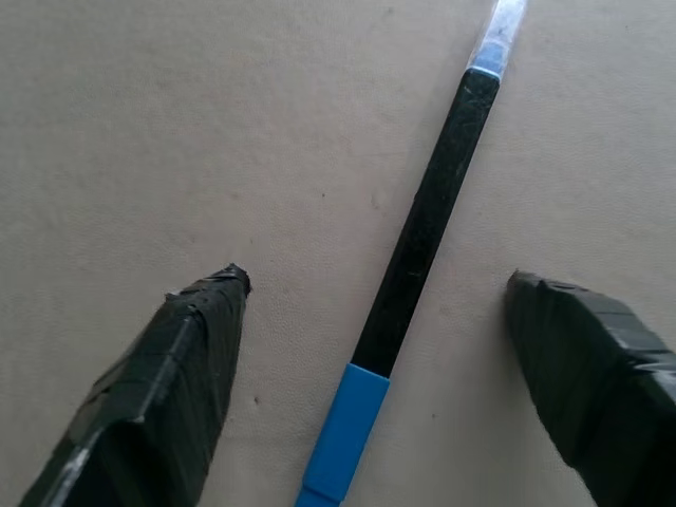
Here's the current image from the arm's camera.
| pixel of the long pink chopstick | No long pink chopstick visible. |
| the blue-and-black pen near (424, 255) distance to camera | 100 millimeters. |
